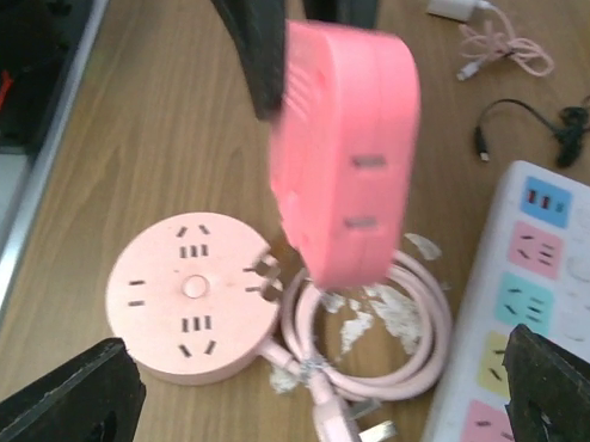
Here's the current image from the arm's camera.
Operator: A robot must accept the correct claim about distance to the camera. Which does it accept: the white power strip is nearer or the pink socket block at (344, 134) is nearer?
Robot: the pink socket block is nearer
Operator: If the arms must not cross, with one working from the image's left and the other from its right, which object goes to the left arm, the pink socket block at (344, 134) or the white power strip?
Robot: the pink socket block
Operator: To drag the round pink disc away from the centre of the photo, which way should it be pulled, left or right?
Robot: left
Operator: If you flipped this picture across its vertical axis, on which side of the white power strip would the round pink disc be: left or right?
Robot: right
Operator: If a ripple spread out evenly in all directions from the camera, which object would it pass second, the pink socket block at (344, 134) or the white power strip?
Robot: the white power strip
